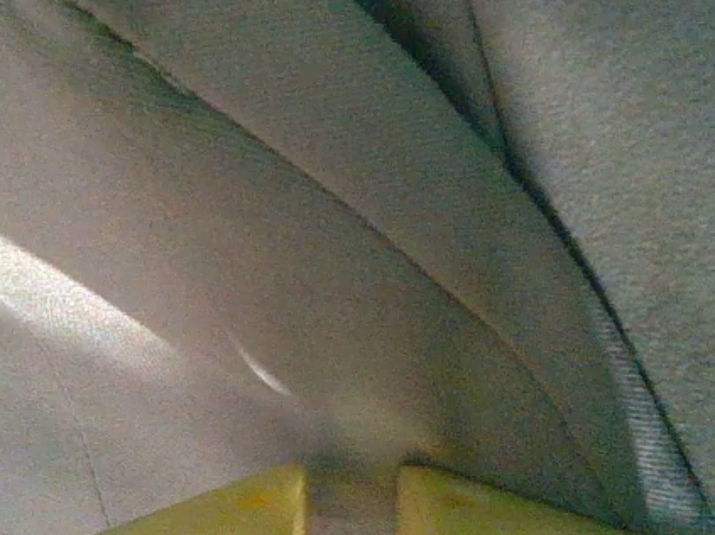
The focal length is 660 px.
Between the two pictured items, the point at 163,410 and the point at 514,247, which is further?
the point at 163,410

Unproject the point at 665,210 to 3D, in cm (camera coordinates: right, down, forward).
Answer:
(3.3, -0.6, 7.2)

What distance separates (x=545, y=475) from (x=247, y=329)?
0.04 metres

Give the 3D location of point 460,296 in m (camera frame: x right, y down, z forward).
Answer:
(0.013, 0.004, 0.085)

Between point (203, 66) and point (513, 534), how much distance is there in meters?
0.07

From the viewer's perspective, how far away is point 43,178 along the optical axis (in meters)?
0.11

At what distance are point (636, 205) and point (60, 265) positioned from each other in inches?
3.58

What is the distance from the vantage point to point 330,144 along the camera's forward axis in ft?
0.29

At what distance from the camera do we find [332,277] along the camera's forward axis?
0.09 metres

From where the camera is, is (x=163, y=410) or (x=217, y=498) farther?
(x=163, y=410)

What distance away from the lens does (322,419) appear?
0.10m

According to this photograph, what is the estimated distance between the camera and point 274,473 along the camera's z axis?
8.7cm

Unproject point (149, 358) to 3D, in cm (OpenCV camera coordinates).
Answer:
(-3.4, 1.5, 10.9)

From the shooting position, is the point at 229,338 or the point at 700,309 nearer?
the point at 700,309

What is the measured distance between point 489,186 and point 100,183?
6.0 centimetres

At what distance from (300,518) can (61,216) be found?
0.06 m

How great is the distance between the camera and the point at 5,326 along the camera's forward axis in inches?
5.06

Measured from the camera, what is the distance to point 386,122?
85 mm

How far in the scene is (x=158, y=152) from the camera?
0.10 metres

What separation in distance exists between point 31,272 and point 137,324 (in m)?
0.03

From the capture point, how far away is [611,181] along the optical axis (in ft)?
0.24
